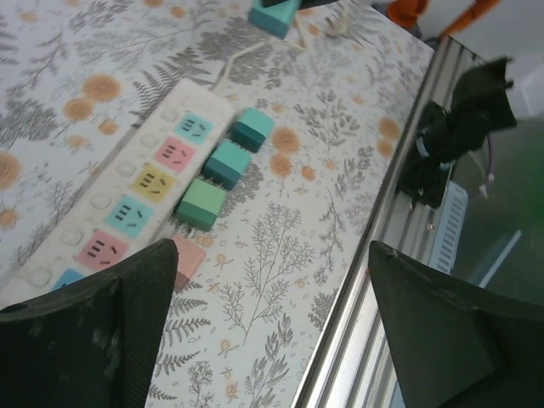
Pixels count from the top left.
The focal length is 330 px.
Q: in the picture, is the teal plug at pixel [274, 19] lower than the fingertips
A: no
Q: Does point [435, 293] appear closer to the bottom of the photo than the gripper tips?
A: yes
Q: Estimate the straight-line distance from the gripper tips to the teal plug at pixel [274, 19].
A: 0.276 metres
